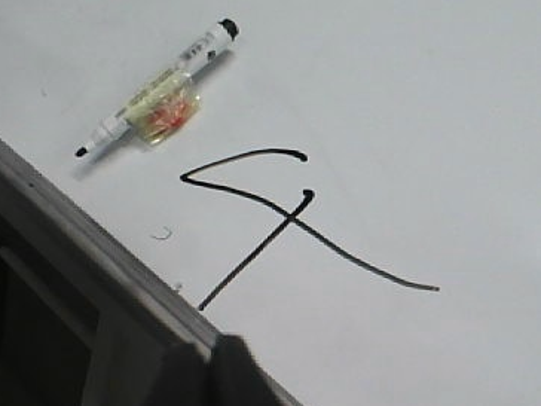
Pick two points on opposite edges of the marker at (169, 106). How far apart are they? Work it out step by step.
Physical size ≈ 3.5 cm
Opposite edges: (148, 81), (184, 123)
Size in the image = sqrt((184 - 148)^2 + (123 - 81)^2) = 55 px
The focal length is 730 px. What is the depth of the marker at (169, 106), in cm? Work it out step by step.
Depth = focal length * physical size / size in the image = 730 * 3.5 / 55 = 46.5 cm
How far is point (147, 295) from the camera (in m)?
0.412
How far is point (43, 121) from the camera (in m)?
0.512
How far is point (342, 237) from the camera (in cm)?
39.5
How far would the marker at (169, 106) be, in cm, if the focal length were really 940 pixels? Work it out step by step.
Depth = focal length * physical size / size in the image = 940 * 3.5 / 55 = 59.8 cm
